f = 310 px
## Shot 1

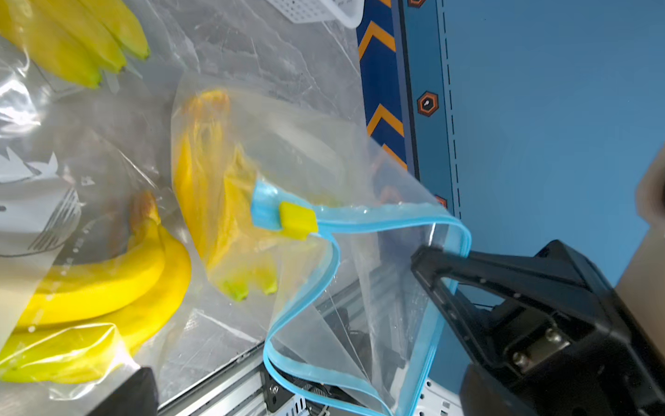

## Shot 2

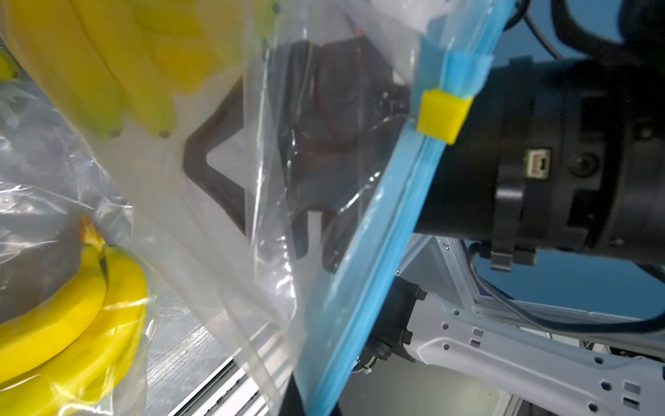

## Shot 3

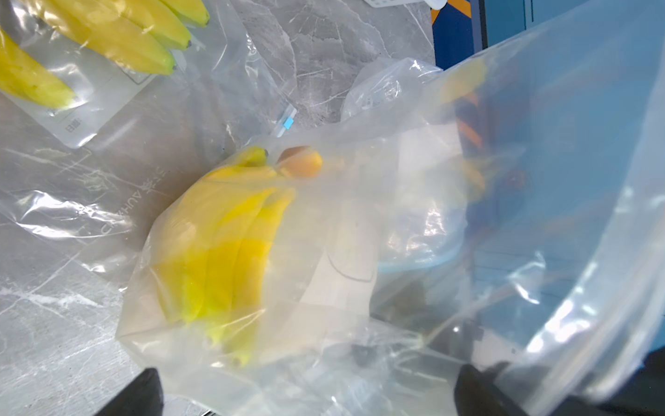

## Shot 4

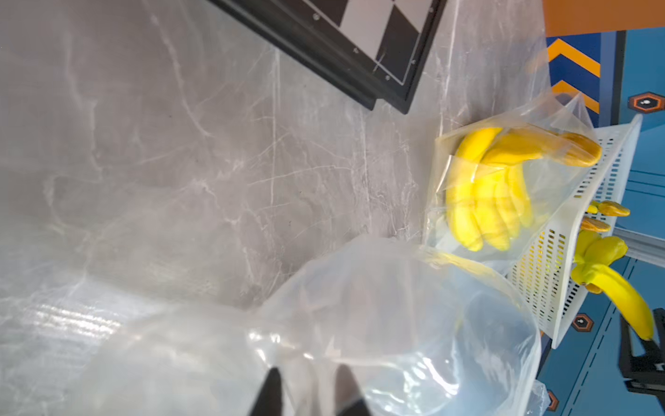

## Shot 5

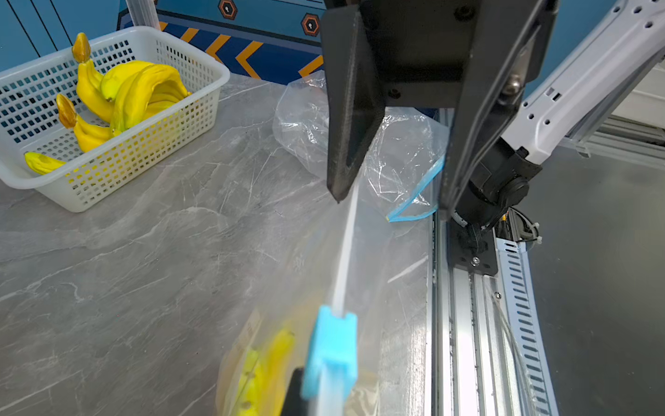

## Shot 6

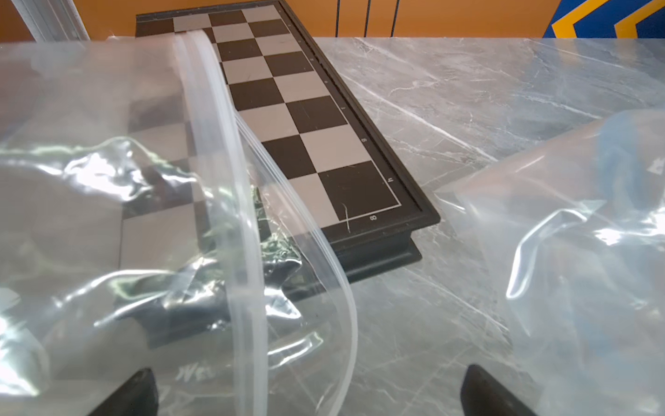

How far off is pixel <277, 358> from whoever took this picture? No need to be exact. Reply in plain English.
The distance from the camera to pixel <277, 358> comes out to 6 inches.

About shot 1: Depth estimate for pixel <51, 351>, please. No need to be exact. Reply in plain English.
The estimated depth of pixel <51, 351> from the camera is 7 inches.

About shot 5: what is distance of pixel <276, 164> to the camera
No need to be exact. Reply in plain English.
The estimated depth of pixel <276, 164> from the camera is 22 inches.

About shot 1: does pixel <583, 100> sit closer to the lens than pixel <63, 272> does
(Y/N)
N

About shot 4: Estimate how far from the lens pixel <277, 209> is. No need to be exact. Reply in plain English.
In camera coordinates, pixel <277, 209> has a depth of 9 inches.

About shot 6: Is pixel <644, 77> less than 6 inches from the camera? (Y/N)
N

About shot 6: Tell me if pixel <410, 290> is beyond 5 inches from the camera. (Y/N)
Y

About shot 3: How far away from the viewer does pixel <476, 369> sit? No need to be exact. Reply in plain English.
The estimated depth of pixel <476, 369> from the camera is 4 inches.

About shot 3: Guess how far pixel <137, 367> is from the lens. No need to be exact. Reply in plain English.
Relative to the camera, pixel <137, 367> sits at a depth of 11 inches.

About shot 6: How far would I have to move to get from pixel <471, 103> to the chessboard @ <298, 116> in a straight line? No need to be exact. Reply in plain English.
In the real scene, pixel <471, 103> and the chessboard @ <298, 116> are separated by 7 inches, point to point.

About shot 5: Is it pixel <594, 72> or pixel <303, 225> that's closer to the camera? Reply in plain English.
Comparing pixel <594, 72> with pixel <303, 225>, the nearer to the camera is pixel <594, 72>.

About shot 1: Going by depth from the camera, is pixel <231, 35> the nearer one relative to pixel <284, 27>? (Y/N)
Y

